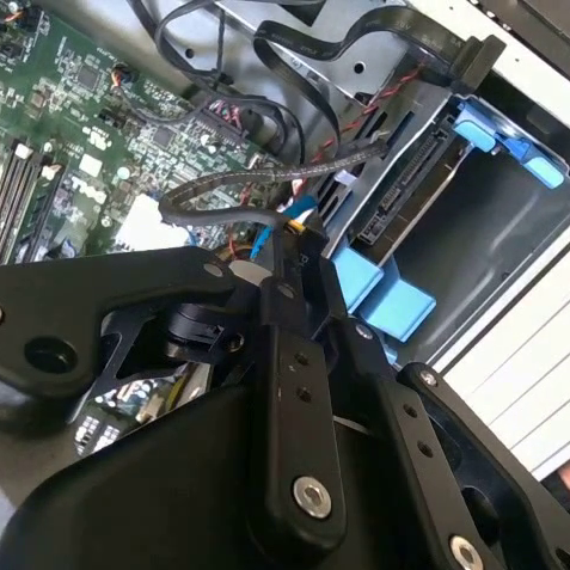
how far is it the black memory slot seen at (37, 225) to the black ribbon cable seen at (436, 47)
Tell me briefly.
About 0.312 metres apart.

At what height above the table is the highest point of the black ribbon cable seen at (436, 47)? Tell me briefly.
It reaches 0.183 metres.

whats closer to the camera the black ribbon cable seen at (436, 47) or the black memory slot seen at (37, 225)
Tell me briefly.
It's the black ribbon cable.

